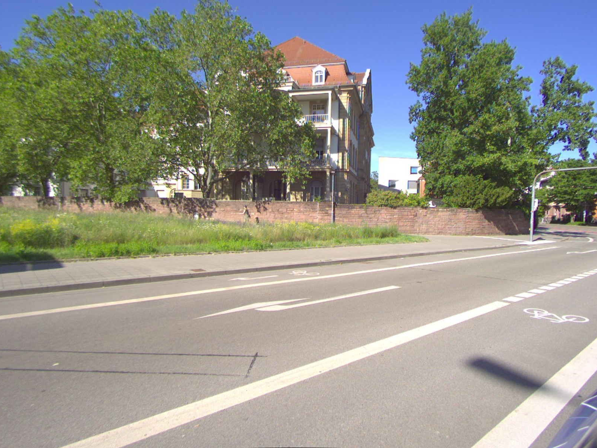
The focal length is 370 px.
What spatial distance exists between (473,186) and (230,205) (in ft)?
68.6

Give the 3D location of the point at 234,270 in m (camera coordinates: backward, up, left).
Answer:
(-10.12, -1.23, 1.74)

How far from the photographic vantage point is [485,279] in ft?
31.7

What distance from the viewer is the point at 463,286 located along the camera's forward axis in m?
8.43

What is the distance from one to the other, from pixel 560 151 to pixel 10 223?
125 ft

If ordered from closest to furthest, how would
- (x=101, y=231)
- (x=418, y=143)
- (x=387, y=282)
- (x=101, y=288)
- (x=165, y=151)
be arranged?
(x=101, y=288), (x=387, y=282), (x=101, y=231), (x=165, y=151), (x=418, y=143)

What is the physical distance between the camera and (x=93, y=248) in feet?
35.1

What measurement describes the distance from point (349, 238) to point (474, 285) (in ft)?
32.3

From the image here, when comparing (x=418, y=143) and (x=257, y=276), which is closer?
(x=257, y=276)

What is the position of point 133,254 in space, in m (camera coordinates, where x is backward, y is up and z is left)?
(-11.27, -0.88, 5.03)

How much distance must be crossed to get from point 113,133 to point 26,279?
28500 mm

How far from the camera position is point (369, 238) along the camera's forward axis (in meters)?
19.4

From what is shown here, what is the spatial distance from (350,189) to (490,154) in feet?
55.4

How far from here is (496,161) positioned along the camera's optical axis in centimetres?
3075

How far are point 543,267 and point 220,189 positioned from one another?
38711 millimetres

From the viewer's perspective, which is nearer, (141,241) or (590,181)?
(141,241)

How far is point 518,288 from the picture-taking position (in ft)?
27.4

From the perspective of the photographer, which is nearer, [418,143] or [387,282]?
[387,282]

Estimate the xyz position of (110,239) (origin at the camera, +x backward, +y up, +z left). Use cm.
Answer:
(-1237, -48, 630)

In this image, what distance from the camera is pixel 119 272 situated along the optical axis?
8770 millimetres

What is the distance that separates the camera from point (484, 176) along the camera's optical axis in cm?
3194

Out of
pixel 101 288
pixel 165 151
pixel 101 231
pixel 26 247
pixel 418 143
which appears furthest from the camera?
pixel 418 143

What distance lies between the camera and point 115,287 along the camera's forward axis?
784cm
